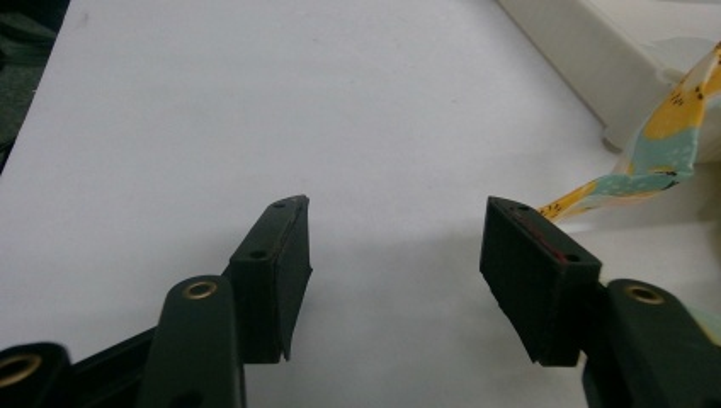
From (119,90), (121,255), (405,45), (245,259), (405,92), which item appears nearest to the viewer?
(245,259)

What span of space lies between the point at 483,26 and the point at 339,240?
0.637ft

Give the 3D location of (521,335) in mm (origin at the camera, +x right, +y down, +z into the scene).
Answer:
(36, 30, 83)

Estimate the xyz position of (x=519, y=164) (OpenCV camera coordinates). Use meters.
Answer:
(0.072, -0.018, 0.167)

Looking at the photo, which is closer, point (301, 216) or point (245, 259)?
point (245, 259)

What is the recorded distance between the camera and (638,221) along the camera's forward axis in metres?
0.157

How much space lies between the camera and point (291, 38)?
0.199 metres

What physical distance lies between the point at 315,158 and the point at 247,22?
10.6 cm

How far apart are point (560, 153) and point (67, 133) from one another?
0.209 meters

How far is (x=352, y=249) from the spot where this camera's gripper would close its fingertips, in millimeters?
20

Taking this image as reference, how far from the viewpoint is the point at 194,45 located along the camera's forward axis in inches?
7.16

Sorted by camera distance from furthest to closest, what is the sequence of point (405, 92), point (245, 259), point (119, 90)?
point (405, 92) → point (119, 90) → point (245, 259)

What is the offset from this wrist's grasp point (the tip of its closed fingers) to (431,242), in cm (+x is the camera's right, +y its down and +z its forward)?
(1.6, 0.6, 2.0)

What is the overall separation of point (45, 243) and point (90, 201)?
1.8 centimetres

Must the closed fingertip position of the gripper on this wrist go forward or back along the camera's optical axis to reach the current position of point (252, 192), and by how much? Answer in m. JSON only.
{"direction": "forward", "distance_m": 0.021}

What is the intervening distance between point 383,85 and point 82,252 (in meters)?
0.143

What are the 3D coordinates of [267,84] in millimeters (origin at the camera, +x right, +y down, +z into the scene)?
(-44, -57, 173)

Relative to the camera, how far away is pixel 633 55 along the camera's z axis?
170 millimetres

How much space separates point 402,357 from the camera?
4.26 inches

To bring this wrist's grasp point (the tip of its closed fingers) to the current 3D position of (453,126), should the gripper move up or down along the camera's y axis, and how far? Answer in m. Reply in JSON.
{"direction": "up", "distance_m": 0.045}

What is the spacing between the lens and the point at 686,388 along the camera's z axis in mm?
48

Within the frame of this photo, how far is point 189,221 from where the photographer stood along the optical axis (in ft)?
0.406

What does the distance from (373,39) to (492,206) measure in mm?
152

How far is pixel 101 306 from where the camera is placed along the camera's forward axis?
103mm

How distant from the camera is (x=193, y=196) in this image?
0.130 metres

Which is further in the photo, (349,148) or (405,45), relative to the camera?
(405,45)

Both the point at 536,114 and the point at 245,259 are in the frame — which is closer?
the point at 245,259
